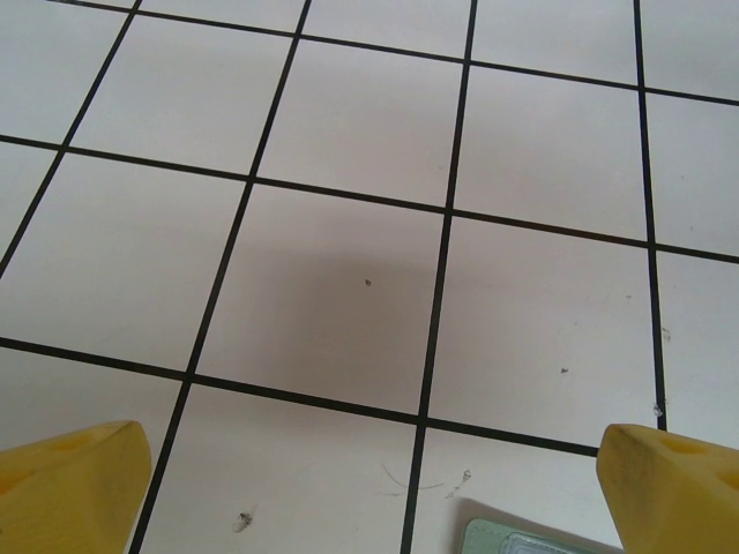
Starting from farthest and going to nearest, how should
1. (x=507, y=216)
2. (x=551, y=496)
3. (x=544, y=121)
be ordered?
(x=544, y=121) > (x=507, y=216) > (x=551, y=496)

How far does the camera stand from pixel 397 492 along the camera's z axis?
178 millimetres

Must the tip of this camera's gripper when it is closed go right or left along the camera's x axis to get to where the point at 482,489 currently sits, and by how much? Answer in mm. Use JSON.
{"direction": "right", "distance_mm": 44}

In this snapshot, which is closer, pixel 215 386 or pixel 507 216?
pixel 215 386

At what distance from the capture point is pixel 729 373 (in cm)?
19.8

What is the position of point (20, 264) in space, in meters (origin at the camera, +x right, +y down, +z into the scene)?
(-0.161, -0.007, 0.209)

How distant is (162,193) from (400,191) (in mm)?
118

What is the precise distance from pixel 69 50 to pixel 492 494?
0.317 metres

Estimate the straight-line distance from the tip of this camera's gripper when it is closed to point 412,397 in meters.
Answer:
0.100

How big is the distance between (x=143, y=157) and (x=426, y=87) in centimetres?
15.5

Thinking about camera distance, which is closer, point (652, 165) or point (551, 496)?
point (551, 496)

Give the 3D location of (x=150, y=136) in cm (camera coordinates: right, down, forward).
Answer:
(-11.3, -7.5, 23.7)

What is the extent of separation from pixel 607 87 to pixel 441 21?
0.341 ft

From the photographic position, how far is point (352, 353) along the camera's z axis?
0.648 feet

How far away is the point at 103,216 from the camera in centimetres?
21.9

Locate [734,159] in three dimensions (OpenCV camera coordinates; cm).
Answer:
(19.5, -6.4, 24.0)

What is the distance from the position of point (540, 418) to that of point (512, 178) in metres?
0.118

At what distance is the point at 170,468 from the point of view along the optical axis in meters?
0.179

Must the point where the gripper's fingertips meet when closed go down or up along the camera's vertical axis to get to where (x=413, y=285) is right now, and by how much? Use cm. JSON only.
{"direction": "up", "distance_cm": 3.1}

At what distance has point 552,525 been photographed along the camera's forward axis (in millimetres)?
175

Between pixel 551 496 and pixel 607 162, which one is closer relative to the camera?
pixel 551 496

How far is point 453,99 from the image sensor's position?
25.0 centimetres

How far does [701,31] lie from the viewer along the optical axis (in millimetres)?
274

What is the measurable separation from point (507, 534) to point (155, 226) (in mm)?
202

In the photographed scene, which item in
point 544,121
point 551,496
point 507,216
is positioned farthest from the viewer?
point 544,121

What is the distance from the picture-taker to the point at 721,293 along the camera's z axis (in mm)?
212

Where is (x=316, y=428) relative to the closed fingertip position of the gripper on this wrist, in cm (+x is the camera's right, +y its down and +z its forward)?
(-2.2, 2.7, 9.2)
